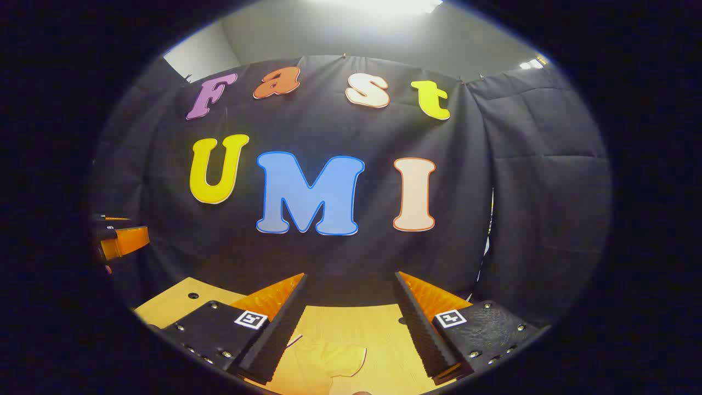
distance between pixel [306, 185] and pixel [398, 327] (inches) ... 26
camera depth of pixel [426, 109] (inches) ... 23
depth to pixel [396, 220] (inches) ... 24
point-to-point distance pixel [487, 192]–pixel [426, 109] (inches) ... 18
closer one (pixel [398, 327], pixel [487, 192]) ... pixel [398, 327]
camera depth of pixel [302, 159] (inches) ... 21
